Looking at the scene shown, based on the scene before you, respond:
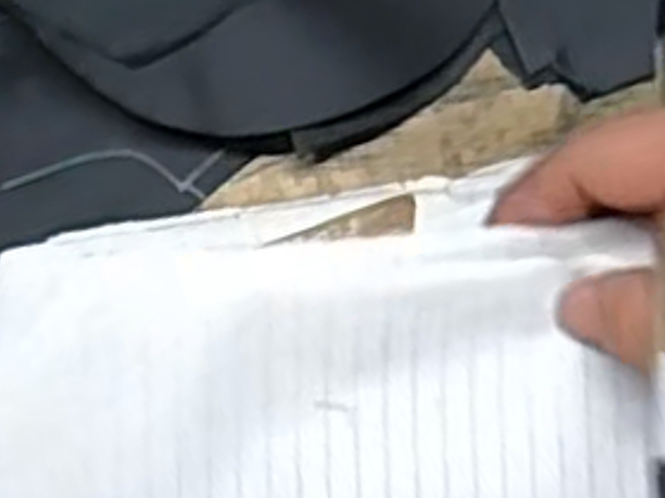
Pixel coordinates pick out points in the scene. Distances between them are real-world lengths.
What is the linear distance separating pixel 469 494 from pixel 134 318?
0.274 feet

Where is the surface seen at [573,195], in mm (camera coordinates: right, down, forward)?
(49, -11, 295)

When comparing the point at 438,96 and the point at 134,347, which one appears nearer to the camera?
the point at 134,347

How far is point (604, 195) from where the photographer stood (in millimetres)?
291

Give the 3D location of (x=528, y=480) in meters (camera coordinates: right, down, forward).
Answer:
(0.043, 0.051, 0.315)

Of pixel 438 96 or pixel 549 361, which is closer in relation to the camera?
pixel 549 361

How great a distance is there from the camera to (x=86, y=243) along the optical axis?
1.241 ft

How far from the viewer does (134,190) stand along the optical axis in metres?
0.387

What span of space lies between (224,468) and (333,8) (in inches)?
5.73

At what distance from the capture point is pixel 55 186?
0.387 m

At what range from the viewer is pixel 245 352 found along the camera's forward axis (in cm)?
29.9

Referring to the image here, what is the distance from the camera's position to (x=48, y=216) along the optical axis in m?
0.384

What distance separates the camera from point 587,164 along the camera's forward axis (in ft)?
0.954

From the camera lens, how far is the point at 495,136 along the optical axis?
1.306 ft

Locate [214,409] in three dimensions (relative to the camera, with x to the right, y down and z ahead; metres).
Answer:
(-0.025, 0.034, 0.298)

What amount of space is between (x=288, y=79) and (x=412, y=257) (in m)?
0.098

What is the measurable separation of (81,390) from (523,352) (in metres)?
0.097

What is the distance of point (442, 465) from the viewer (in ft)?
1.022

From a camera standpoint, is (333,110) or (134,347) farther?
(333,110)

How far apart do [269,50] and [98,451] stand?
135 mm

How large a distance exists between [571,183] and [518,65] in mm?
115
